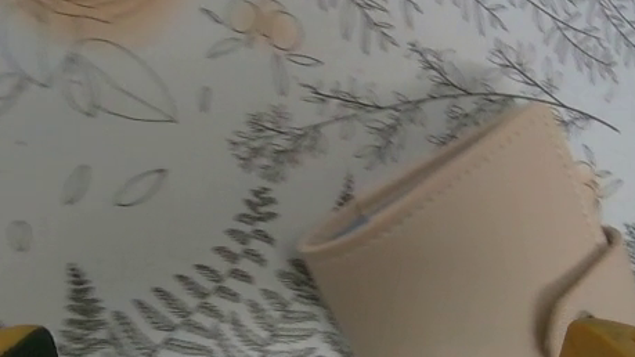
Compute the distance along the gripper's forward axis from the finger tips to the card holder at <468, 285>. A rough figure will do. Looks like 3 cm.
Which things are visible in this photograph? A pale pink or beige wallet-like item, a light surface with a printed botanical pattern, and the tips of the gripper are visible.
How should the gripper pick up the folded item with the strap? It should grasp the item gently across its closed thickness, avoiding pulling on the strap so that it does not come open.
Is the card holder at <468, 285> to the gripper's left or to its right? Confirmed: right.
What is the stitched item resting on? It is resting on a light surface decorated with a printed plant pattern.
